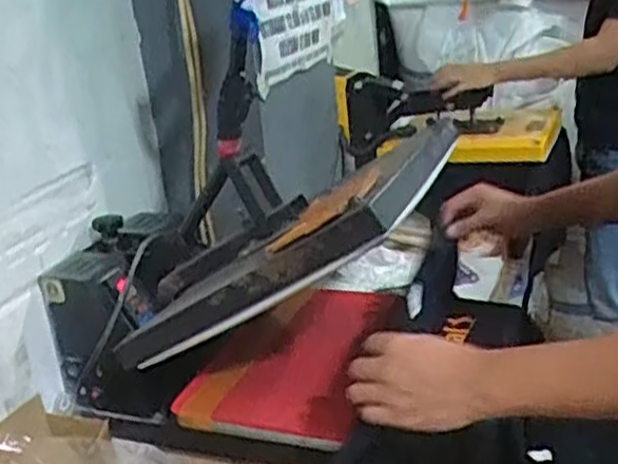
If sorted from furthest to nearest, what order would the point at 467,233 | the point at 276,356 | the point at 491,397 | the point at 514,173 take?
1. the point at 514,173
2. the point at 467,233
3. the point at 276,356
4. the point at 491,397

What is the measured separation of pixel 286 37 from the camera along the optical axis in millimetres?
1174

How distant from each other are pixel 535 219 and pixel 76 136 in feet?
2.276

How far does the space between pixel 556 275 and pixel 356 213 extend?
1.503m

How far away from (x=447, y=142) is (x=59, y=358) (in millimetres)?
665

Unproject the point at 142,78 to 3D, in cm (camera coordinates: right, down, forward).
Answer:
(-25.2, -23.3, 118.8)

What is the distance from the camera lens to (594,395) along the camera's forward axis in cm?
66.7

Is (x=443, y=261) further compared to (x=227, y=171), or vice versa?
(x=443, y=261)

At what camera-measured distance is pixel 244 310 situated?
884 millimetres

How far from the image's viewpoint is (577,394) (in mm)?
672

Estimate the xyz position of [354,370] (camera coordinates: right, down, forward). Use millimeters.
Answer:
(46, 139, 786)

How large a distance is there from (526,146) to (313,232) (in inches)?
37.45

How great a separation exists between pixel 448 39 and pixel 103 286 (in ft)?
3.542

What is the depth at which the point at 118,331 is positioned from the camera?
1.032 m

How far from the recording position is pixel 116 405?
1.072 m

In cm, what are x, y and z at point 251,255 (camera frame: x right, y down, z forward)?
(-7.3, 3.0, 100.0)

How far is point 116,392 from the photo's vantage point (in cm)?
106.5

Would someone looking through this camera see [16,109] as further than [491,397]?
Yes

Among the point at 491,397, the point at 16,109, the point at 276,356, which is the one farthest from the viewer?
the point at 276,356

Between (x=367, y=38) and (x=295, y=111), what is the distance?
0.721 meters

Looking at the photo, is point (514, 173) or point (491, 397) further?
point (514, 173)

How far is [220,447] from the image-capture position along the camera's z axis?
1030mm

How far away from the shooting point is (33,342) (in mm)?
1035
